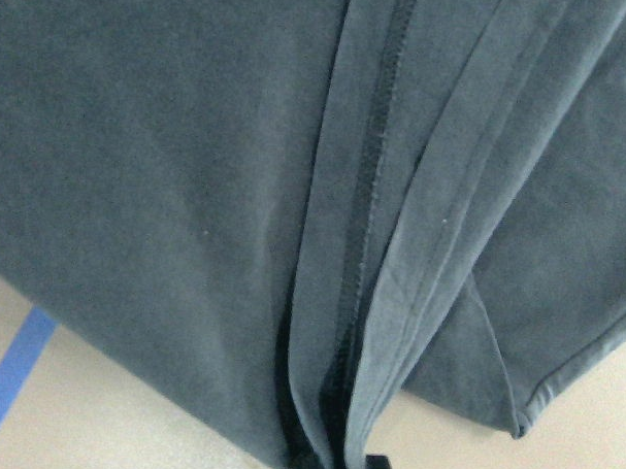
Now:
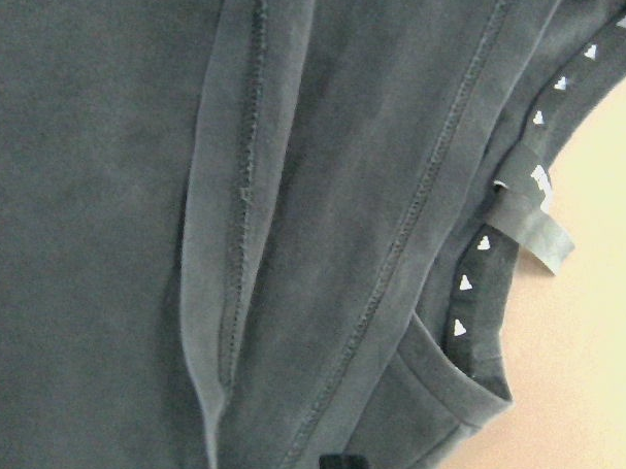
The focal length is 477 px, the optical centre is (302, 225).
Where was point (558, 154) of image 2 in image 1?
out of view
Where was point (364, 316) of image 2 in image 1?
out of view
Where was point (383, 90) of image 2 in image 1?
out of view
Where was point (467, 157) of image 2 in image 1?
out of view
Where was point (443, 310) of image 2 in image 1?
out of view
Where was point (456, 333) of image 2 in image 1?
out of view
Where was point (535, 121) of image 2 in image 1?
out of view
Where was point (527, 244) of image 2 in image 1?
out of view
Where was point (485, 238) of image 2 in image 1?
out of view
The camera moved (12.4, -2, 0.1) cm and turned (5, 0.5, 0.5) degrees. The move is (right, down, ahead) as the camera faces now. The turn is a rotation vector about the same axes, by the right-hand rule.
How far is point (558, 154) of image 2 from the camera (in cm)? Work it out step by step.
Match in image 1: out of view, so can't triangulate
Depth ≈ 20.4 cm
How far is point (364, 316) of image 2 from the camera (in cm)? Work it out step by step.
Match in image 1: out of view, so can't triangulate
Depth ≈ 19.4 cm
